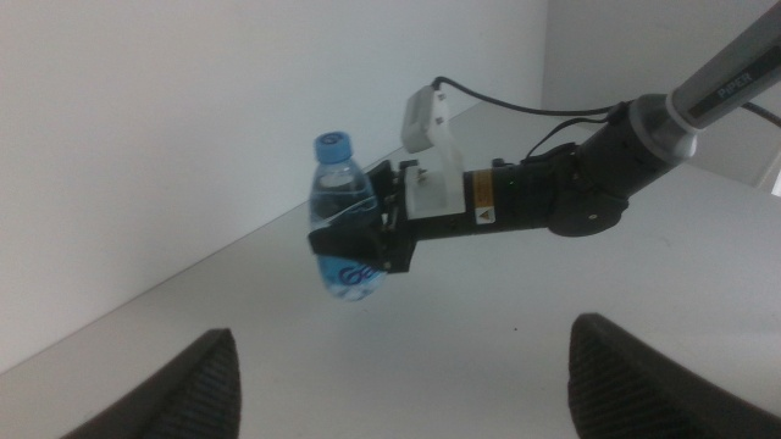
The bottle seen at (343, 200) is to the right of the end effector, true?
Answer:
No
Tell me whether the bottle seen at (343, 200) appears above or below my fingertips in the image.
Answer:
In the image, the bottle seen at (343, 200) is above the fingertips.
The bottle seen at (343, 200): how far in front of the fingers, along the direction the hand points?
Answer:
The bottle seen at (343, 200): 0.332m.
